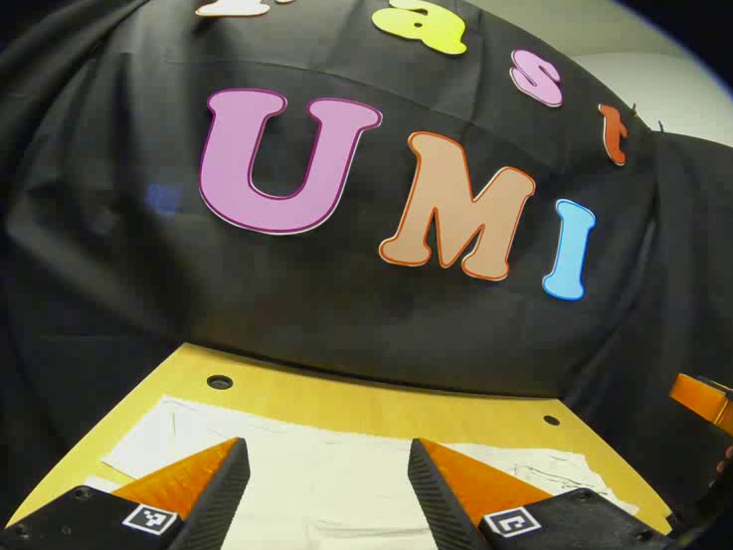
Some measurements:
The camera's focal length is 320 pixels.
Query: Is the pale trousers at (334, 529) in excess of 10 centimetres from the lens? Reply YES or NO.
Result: YES
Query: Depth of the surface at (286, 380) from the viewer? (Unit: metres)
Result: 0.586
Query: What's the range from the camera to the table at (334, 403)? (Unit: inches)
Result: 21.1
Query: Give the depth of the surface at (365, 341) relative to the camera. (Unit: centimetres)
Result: 61.9
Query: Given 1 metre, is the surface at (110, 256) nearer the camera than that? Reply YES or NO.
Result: YES
